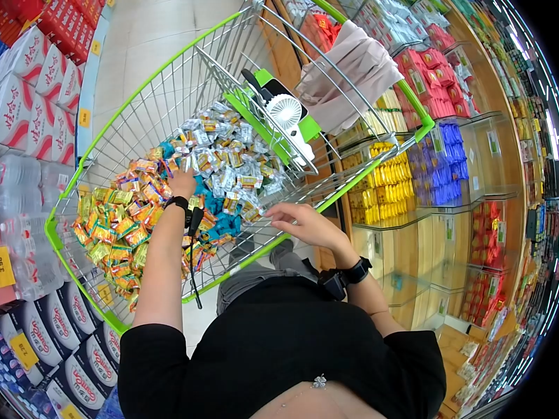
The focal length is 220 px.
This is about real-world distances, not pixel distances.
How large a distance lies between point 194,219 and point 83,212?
1.225 ft

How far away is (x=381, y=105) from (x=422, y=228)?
0.495 m

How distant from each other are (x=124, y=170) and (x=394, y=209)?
3.215 feet

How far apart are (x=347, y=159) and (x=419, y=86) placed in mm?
404

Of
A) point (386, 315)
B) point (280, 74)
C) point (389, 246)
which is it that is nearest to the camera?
point (386, 315)

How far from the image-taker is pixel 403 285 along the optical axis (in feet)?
2.701

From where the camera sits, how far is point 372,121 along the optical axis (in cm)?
62.6

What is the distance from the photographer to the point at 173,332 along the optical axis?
20.8cm

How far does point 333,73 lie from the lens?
0.533 m

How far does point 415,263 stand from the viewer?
755 mm

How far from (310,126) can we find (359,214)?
375 millimetres

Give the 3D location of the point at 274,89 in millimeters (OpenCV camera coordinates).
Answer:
(-4, -330, 530)

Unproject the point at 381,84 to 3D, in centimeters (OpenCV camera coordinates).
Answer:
(27.4, -31.0, 43.8)

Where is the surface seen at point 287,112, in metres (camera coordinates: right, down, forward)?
(0.022, -0.214, 0.441)

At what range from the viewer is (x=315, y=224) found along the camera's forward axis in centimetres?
35.2

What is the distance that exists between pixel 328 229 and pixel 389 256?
2.330 ft

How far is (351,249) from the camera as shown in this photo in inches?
13.66

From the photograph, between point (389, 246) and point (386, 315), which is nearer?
point (386, 315)

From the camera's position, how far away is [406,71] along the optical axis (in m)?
0.563

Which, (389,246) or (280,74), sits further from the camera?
(280,74)

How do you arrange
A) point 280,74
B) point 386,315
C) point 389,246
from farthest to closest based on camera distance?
1. point 280,74
2. point 389,246
3. point 386,315

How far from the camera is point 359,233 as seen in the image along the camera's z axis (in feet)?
2.709
